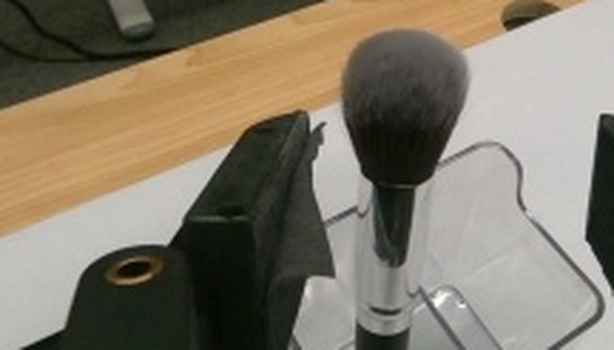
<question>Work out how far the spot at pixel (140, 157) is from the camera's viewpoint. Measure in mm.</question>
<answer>343</answer>
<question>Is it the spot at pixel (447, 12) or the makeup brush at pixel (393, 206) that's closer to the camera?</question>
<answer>makeup brush at pixel (393, 206)</answer>
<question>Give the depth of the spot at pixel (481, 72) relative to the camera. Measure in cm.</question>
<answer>34.3</answer>
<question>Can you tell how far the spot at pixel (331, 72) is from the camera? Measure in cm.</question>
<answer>37.4</answer>
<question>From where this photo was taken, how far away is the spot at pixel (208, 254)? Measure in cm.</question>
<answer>7.5</answer>
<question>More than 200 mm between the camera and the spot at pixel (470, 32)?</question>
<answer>Yep</answer>
